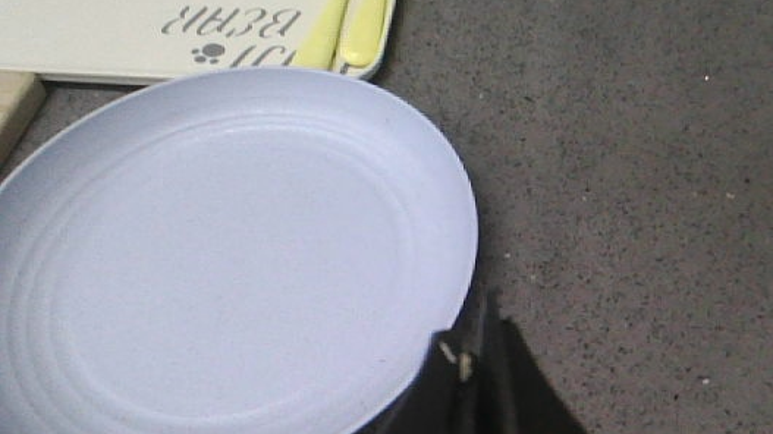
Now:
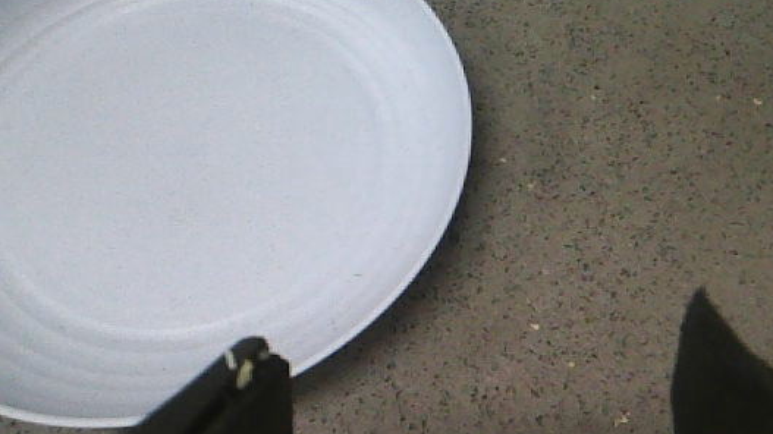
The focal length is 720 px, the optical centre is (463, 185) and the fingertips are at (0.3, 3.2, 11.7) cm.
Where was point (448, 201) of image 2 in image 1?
[459, 293]
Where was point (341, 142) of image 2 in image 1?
[364, 247]
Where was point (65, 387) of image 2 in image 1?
out of view
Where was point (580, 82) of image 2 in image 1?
[572, 186]
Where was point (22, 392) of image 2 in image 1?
out of view
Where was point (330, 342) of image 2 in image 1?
[357, 420]
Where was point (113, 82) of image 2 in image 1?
[168, 206]
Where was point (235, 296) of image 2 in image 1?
[275, 384]
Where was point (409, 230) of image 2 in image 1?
[426, 320]
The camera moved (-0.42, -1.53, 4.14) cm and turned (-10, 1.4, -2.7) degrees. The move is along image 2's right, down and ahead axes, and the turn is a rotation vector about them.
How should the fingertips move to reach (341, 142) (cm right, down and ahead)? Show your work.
In image 1: (364, 247)
Lens distortion: small
With the camera's turn undone = (364, 247) rotated by (10, -1.4, 2.7) degrees = (346, 116)
Disparity in y = 116 − 142 = -26 px
Pixels from centre = 116 − 185 = -69 px
Depth = (focal length × move down − pixels from centre × move ahead) / disparity = (720 × (-1.53) − (-69) × 4.14) / (-26) = (-1101.6 − (-285.66)) / (-26) = -815.94 / (-26) = 31.4 cm
Right of the camera = (x − centre x) × depth / focal length = (341 − 463) × 31.4 / 720 = -5.3 cm
Down from the camera = (y − centre y) × depth / focal length = (142 − 185) × 31.4 / 720 = -1.9 cm
From the fingertips = (right, down, depth) − fingertips = (-5.3, -1.9, 31.4) − (0.3, 3.2, 11.7) = (-5.6, -5.1, 19.7) cm
Would closing now pinch that exact spot? no
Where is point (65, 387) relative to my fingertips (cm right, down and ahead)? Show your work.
In image 1: out of view, so can't triangulate
Depth ≈ 23.7 cm
Right of the camera ≈ -12.9 cm
Down from the camera ≈ 6.6 cm
From the fingertips = (right, down, depth) − fingertips = (-12.9, 6.6, 23.7) − (0.3, 3.2, 11.7) = (-13.2, 3.4, 12.0) cm
Would closing now pinch that exact spot? no
